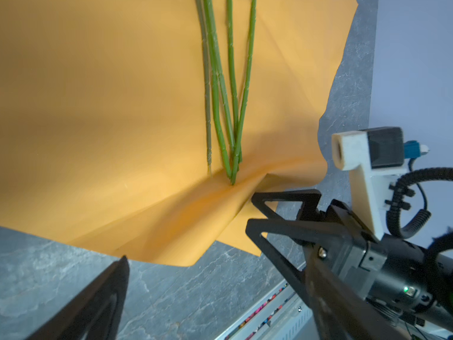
[request] Measured horizontally, which side edge of the photo is a shorter distance from the paper at column 64, row 145: right or left?
[reply] left
[request] Would a rule saying the gripper must be to the right of the stem at column 253, row 2, in the camera's view, be satisfied?
[reply] no
[request] Judging by the camera image, is 'the gripper is not to the left of the stem at column 253, row 2' false or true?
[reply] false
